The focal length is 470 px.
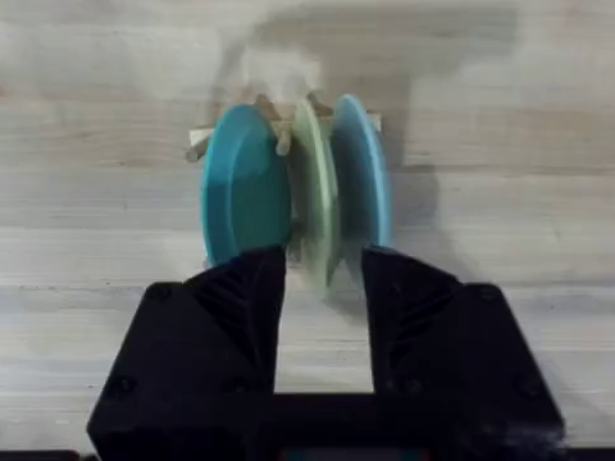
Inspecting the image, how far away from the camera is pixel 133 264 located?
35.4 centimetres

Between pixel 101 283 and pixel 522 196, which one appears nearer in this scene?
pixel 522 196

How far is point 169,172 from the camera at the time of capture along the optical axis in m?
0.33

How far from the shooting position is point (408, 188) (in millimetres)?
335

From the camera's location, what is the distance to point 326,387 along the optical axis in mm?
386

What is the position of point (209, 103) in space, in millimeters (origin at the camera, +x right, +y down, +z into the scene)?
(-66, -86, 317)

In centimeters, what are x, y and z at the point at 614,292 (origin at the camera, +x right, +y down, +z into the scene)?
(24.0, 4.9, 36.0)

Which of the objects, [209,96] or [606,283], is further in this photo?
[606,283]

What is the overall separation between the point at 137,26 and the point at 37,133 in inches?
4.02

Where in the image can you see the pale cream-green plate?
(314, 179)

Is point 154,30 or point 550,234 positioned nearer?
point 154,30

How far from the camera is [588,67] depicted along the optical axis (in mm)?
308

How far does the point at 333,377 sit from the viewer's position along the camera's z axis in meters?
0.38

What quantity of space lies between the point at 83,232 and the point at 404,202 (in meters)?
0.23

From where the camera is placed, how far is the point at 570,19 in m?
0.30

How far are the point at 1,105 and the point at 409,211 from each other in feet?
0.95

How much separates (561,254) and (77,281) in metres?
0.37

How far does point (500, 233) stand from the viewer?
1.133 ft
